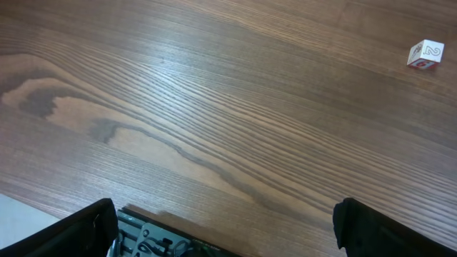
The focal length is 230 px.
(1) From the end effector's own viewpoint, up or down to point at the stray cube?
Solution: Up.
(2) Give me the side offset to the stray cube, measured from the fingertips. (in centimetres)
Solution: 29.5 cm to the right.
